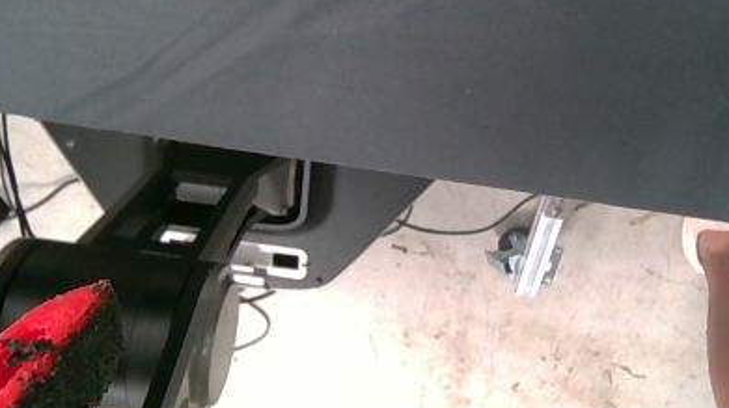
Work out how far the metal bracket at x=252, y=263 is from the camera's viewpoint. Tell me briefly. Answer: Approximately 98.9 cm.
